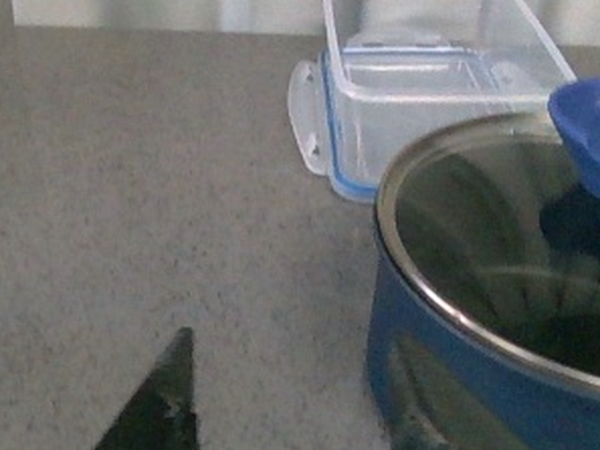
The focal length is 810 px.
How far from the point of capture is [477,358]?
0.274 meters

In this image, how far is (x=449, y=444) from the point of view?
0.081 m

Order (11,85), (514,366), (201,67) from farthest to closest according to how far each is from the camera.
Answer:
(201,67) → (11,85) → (514,366)

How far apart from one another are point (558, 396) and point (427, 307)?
4.8 cm

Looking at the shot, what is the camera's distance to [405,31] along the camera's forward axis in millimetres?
669

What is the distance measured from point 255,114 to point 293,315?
0.209 metres

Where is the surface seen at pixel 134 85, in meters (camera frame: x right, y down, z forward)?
(-0.126, -0.106, 0.595)

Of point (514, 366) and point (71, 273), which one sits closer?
point (514, 366)

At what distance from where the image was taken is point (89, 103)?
0.570 m

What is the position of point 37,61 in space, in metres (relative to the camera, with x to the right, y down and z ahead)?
(-0.212, -0.132, 0.624)

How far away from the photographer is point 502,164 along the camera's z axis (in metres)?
0.349

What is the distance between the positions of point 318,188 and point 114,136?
0.481 feet

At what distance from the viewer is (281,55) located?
651 millimetres

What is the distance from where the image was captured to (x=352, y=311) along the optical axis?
16.01 inches

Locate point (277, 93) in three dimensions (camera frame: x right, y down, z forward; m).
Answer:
(-0.017, -0.098, 0.596)

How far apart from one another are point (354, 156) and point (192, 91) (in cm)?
17.1

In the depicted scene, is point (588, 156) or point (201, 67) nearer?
point (588, 156)

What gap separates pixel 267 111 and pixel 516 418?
340 mm

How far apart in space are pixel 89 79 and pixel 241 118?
132 mm

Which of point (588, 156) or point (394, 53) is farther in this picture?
point (394, 53)

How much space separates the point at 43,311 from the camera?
38.9 centimetres

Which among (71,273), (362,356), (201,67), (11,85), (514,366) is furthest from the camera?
(201,67)

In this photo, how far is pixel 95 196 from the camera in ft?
1.556
